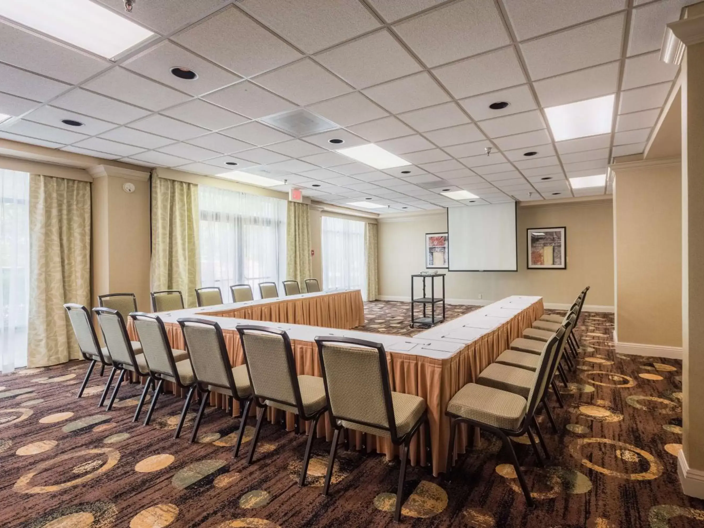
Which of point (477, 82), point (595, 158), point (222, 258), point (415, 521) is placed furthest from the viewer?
point (222, 258)

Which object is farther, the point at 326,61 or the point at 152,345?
the point at 152,345

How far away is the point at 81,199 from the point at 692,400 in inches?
273

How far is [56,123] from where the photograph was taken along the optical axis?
380cm

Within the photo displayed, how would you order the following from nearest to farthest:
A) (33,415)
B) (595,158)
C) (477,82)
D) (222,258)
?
(477,82)
(33,415)
(595,158)
(222,258)

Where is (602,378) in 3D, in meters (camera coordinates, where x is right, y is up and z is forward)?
(2.78, -1.27, 3.91)

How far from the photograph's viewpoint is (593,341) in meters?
5.62

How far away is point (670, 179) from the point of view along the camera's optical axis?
178 inches

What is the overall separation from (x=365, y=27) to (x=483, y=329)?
2458 mm

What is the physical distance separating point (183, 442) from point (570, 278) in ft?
30.5

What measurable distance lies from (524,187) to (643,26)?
5372 millimetres

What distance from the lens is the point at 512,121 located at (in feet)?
11.9

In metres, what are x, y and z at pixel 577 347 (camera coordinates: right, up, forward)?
(3.33, -1.23, 5.22)

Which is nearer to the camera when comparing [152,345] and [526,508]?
[526,508]

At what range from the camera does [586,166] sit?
5.43 metres

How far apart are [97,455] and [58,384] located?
2.24 meters

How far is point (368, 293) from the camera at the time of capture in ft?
37.7

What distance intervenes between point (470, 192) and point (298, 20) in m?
6.25

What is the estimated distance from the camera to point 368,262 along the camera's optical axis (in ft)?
38.0

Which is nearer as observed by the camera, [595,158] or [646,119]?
[646,119]

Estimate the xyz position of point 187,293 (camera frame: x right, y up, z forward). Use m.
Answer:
(-2.71, -0.48, 6.13)

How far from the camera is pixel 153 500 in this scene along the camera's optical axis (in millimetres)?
2101

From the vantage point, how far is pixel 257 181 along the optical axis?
22.2 feet
